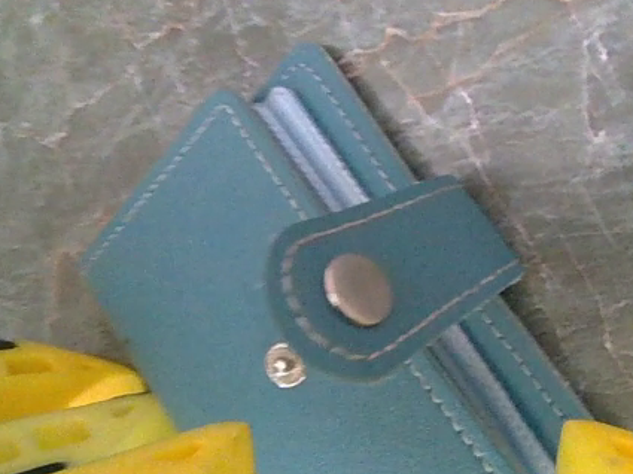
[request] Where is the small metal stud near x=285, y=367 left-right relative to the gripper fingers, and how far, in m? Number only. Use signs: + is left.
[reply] +0.024
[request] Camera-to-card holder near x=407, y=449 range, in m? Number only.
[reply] 0.108
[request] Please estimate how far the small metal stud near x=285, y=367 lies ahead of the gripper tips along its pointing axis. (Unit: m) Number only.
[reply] 0.024
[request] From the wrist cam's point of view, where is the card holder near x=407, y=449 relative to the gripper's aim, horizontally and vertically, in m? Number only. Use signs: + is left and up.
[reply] -0.001, -0.011
